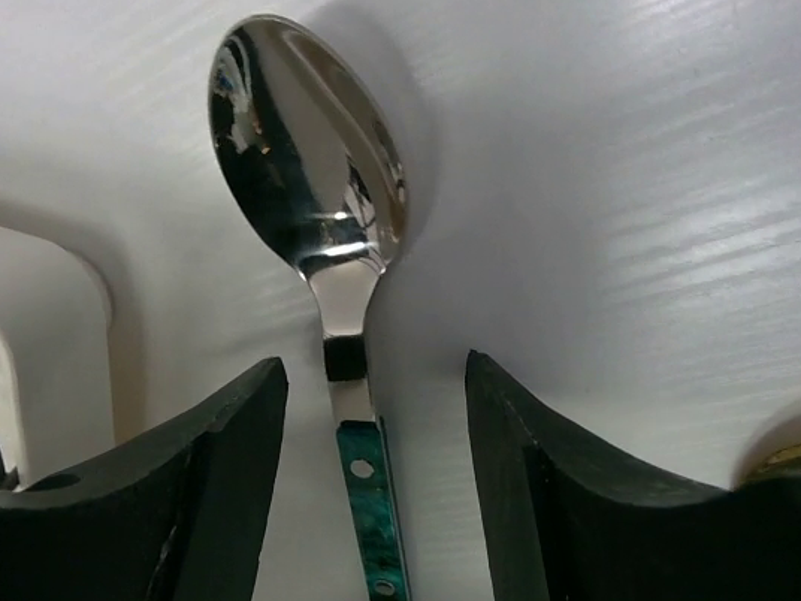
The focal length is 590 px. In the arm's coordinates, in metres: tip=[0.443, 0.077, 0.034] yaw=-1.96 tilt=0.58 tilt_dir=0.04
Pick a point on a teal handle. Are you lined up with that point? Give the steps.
Teal handle: at (360, 440)
Spot straight below the gripper: (375, 367)
Error right in the picture ≈ -0.004 m
Error up in the picture ≈ -0.020 m
Picture right, in the arm's axes = (cos(yaw), sin(yaw)) = (cos(-1.96), sin(-1.96)) = (-0.379, -0.925)
Picture up, in the arm's axes = (-sin(yaw), cos(yaw)) = (0.925, -0.379)
Move = error right · picture right + error up · picture up = -0.004 · (-0.379, -0.925) + (-0.020) · (0.925, -0.379) = (-0.017, 0.011) m
New position = tip + move = (0.443, 0.077) + (-0.017, 0.011) = (0.426, 0.088) m
Distance to move = √((-0.017)² + 0.011²) = 0.02025 m
Lined up (within 0.02 m)? 0.02025 ≥ 0.02, so no
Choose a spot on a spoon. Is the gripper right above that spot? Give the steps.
Spoon: at (305, 151)
Spot straight below the gripper: (375, 367)
Error right in the picture ≈ -0.006 m
Error up in the picture ≈ 0.056 m
Picture right, in the arm's axes = (cos(yaw), sin(yaw)) = (cos(-1.96), sin(-1.96)) = (-0.379, -0.925)
Picture up, in the arm's axes = (-sin(yaw), cos(yaw)) = (0.925, -0.379)
Move = error right · picture right + error up · picture up = -0.006 · (-0.379, -0.925) + 0.056 · (0.925, -0.379) = (0.054, -0.016) m
New position = tip + move = (0.443, 0.077) + (0.054, -0.016) = (0.497, 0.061) m
Distance to move = √(0.054² + (-0.016)²) = 0.056 m
Lined up (within 0.02 m)? 0.056 ≥ 0.02, so no
